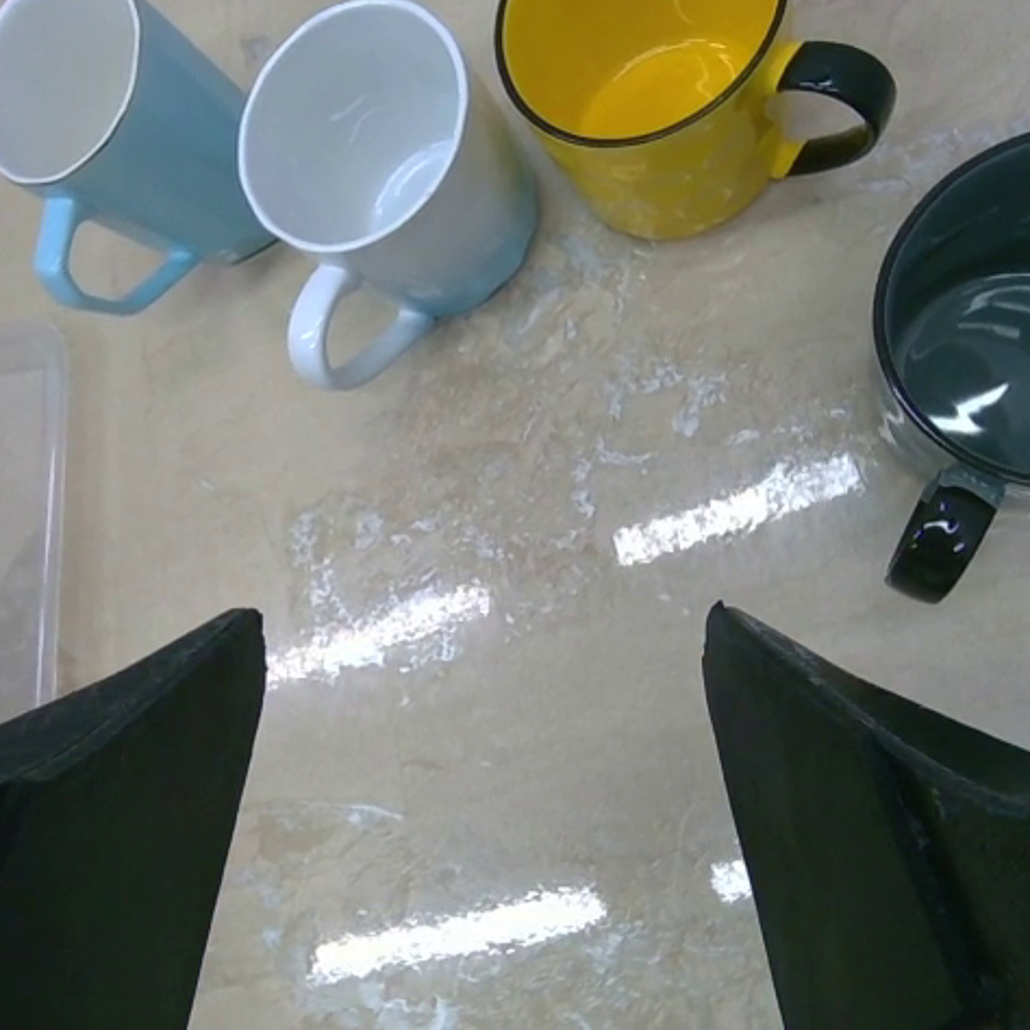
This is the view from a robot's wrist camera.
With focus locked on the light blue mug, does the dark handle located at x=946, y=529 sit behind the focus or in front of the focus? in front of the focus
The dark handle is not as close as the light blue mug to which side edge of the photo, left or right? left
If you crop this photo from the bottom edge upward, is the light blue mug the last of the two to be cut away, compared with the dark handle? yes
Sorting objects by depth in ascending order, with depth measured from the camera, which comes first, the light blue mug or the dark handle? the dark handle
Trimming a strip off just one side edge, which side, left or right, would you crop to cut out the dark handle but keep the light blue mug? right
To drag a selection box from the center of the light blue mug to the center of the dark handle in top-origin pixel coordinates, would the y displacement be positive or negative? positive
